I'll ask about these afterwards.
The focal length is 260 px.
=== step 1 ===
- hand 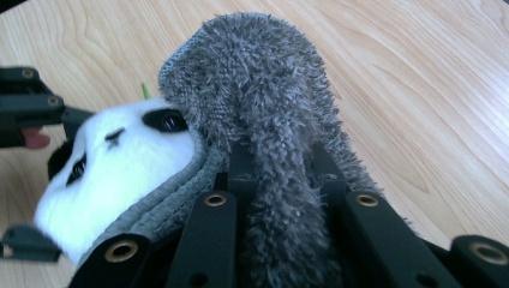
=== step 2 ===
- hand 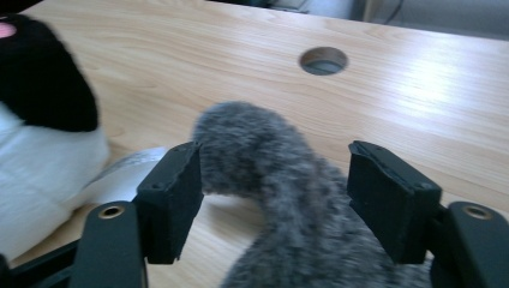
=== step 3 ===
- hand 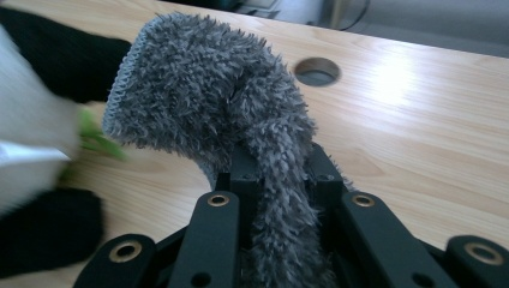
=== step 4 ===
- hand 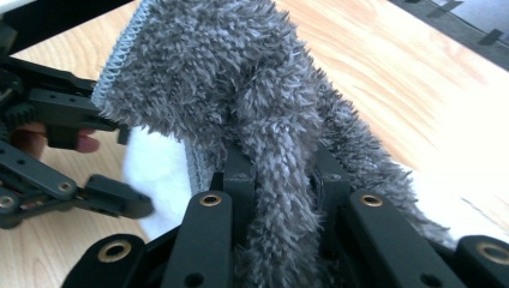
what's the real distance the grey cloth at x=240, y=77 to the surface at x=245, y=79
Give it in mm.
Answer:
2
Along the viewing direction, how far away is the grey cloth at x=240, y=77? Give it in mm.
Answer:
88
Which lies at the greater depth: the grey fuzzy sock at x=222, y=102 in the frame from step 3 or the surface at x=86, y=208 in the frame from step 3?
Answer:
surface at x=86, y=208 in the frame from step 3
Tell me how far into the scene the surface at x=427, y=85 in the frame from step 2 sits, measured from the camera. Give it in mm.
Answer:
229
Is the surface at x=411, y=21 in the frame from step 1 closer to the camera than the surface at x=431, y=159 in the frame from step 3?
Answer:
no
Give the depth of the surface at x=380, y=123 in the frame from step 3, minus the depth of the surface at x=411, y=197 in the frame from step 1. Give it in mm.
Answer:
35
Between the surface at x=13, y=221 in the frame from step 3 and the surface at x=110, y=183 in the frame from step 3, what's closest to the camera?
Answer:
surface at x=13, y=221 in the frame from step 3
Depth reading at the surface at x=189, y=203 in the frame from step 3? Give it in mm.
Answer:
195
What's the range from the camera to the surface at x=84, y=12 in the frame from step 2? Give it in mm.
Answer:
431
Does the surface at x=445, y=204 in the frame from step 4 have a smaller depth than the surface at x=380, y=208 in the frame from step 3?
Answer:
no
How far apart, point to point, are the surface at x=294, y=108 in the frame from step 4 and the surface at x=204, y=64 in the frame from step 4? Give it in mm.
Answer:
34
